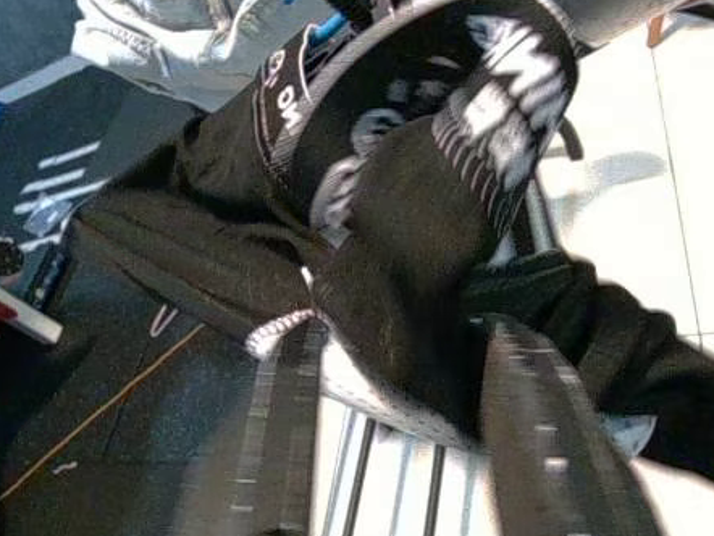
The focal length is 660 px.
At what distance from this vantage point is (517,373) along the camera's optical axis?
0.091 m

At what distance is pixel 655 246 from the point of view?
3.393 feet

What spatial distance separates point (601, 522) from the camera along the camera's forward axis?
0.069m

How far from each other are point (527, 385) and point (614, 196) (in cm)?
113.0

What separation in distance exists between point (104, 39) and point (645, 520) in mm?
590

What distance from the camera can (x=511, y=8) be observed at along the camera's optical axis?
15.6 centimetres

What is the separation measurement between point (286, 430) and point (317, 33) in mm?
204

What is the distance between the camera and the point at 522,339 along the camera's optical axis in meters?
0.100

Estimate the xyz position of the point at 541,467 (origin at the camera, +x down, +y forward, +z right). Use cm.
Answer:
(2.3, 7.6, 2.1)

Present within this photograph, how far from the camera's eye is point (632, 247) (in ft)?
3.453

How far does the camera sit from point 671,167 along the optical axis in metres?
1.109

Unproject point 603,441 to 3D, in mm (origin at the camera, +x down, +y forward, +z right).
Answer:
(21, 79, 30)

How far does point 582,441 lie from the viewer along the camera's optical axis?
0.078 m

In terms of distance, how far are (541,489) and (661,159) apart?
118.7 centimetres

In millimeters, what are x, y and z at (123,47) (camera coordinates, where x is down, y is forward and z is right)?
(-188, 551, -198)

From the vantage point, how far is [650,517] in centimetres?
7.2

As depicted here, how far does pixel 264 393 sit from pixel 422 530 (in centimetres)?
93.0
